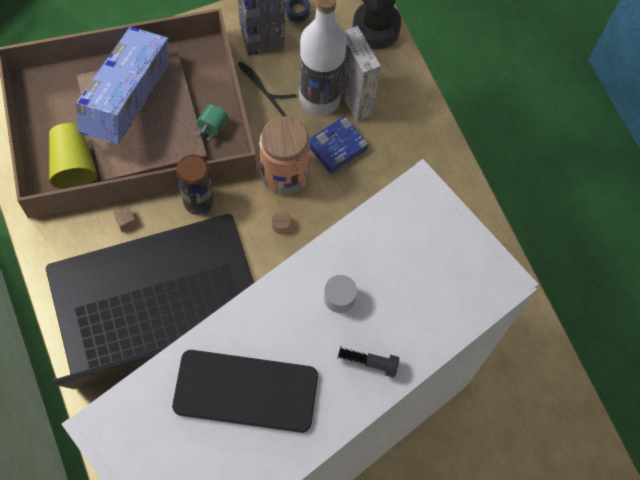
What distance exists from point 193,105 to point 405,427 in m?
0.713

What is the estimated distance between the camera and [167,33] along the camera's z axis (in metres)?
1.829

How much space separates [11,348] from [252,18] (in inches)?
34.64

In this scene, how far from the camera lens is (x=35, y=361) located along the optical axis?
7.519ft

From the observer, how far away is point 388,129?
5.934 ft

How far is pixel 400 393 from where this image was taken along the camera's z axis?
1135mm

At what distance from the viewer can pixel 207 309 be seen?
1659 millimetres

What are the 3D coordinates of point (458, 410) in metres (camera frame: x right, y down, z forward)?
(0.224, 0.276, 1.623)

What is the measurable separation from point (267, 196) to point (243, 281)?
0.546 ft

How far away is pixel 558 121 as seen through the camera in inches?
101.21

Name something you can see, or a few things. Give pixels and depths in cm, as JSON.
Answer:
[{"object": "cylinder", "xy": [281, 222], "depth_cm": 170.4}, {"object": "laptop", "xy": [143, 296], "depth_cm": 166.3}]

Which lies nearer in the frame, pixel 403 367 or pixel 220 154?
pixel 403 367

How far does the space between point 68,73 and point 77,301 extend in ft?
1.450

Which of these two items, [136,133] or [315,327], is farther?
[136,133]

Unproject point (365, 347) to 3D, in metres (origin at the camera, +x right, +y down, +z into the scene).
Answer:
(0.052, 0.124, 1.154)

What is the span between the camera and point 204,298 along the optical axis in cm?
166.6

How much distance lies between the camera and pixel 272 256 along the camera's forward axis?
1.710m

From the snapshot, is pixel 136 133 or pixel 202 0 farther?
pixel 202 0
